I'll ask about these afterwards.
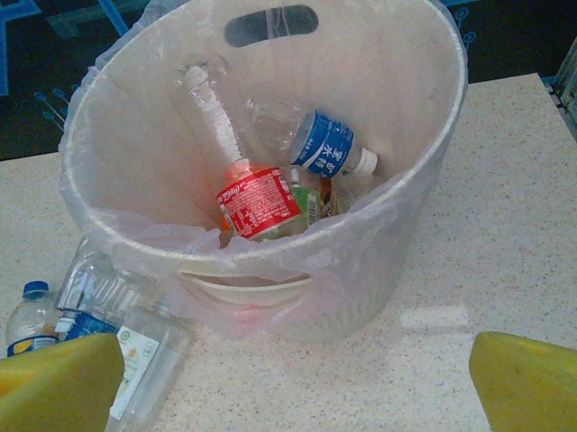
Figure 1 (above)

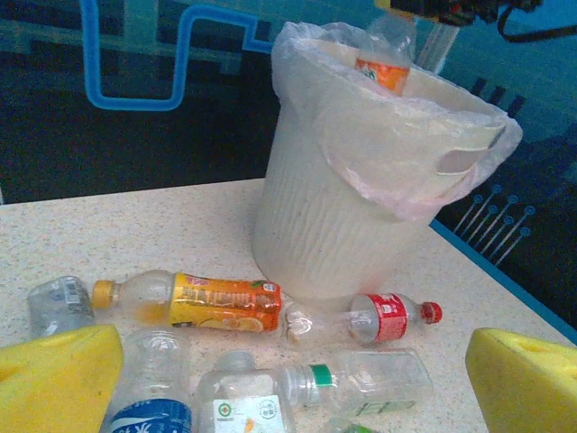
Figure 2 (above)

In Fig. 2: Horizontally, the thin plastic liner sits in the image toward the right.
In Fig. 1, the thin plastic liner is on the left.
